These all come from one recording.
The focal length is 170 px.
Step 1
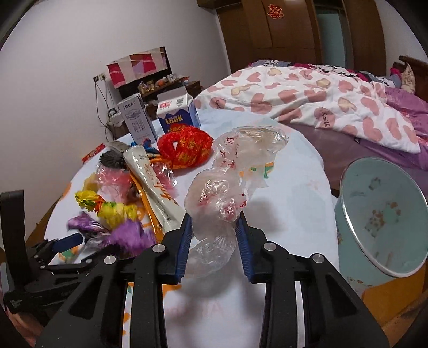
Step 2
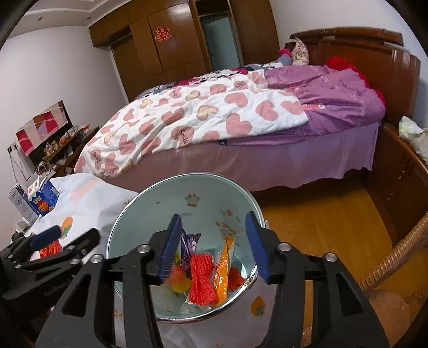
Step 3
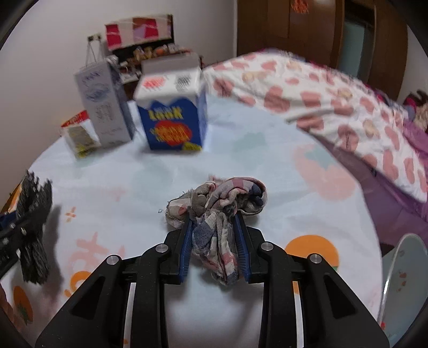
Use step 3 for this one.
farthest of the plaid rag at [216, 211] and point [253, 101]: Point [253, 101]
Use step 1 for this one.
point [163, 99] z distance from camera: 12.9 in
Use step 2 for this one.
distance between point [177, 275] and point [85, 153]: 36.3 in
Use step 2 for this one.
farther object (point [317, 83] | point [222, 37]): Point [222, 37]
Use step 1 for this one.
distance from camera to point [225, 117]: 15.0 in
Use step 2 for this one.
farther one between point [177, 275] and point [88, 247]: Point [177, 275]
